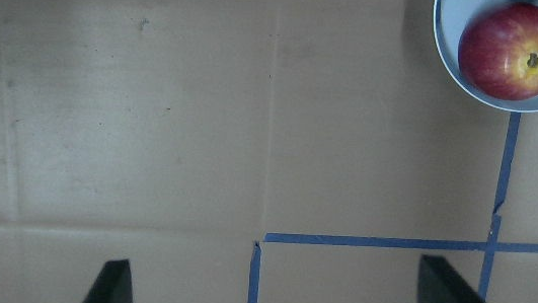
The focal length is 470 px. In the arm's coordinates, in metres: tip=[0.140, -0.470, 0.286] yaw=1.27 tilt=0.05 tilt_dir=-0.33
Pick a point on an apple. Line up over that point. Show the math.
Apple: at (509, 48)
Spot straight below the gripper: (252, 115)
Offset right in the image: about 0.197 m
Offset up in the image: about 0.060 m
Image right, in the arm's axes = (cos(yaw), sin(yaw)) = (cos(1.27), sin(1.27)) = (0.296, 0.955)
Image up, in the arm's axes = (-sin(yaw), cos(yaw)) = (-0.955, 0.296)
Move = offset right * image right + offset up * image up = 0.197 * (0.296, 0.955) + 0.060 * (-0.955, 0.296) = (0.001, 0.206) m
Target = tip + move = (0.140, -0.470) + (0.001, 0.206) = (0.141, -0.264) m
Length of the move = sqrt(0.001^2 + 0.206^2) = 0.206 m
Lined up already (within 0.02 m)? 0.206 >= 0.02, so no
